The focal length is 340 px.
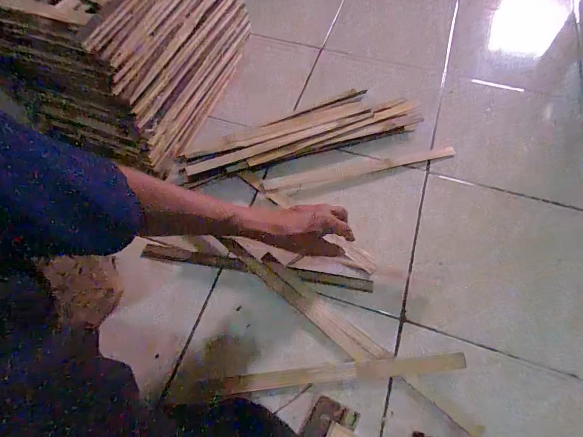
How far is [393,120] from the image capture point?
691 millimetres

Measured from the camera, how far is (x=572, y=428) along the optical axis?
0.48 meters

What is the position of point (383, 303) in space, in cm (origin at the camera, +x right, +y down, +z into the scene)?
(14.4, 13.4, 54.1)

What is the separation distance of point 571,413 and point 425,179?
41.4 centimetres

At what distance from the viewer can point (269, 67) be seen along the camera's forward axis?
893 millimetres

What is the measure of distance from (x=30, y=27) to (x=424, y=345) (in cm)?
69.7

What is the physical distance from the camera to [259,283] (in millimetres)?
562

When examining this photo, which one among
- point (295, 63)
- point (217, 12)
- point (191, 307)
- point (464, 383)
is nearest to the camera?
point (464, 383)

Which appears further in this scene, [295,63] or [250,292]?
[295,63]

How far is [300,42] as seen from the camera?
2.753ft

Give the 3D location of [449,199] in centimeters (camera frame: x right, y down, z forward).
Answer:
(29.2, -3.5, 63.6)

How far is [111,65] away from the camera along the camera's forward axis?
44.4cm

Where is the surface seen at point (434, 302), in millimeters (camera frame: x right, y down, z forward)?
(232, 137, 560)

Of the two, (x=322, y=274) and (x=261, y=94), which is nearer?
(x=322, y=274)

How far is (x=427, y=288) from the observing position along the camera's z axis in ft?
1.87

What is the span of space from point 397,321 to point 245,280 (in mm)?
247

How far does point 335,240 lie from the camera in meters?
0.57

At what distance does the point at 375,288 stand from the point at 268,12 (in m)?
0.63

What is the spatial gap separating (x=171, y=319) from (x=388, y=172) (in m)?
0.46

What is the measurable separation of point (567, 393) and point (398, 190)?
1.280ft

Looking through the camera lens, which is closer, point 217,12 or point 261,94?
point 217,12

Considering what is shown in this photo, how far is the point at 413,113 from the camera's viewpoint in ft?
2.28

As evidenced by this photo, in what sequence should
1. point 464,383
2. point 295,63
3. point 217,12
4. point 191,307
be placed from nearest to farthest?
point 464,383 < point 191,307 < point 217,12 < point 295,63
